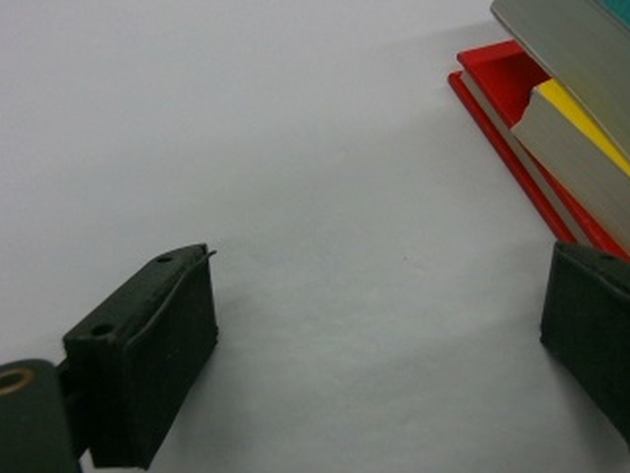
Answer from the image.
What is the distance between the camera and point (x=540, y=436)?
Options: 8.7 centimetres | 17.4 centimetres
8.7 centimetres

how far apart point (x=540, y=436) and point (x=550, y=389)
1.1 centimetres

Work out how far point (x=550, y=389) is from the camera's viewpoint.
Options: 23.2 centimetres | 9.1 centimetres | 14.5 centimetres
9.1 centimetres

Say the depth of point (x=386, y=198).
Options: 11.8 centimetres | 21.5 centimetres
11.8 centimetres

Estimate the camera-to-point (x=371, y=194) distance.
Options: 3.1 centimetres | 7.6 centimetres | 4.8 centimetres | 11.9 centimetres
11.9 centimetres

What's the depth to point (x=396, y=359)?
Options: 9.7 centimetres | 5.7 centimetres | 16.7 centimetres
9.7 centimetres

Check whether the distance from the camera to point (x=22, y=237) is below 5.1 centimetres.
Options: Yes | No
No

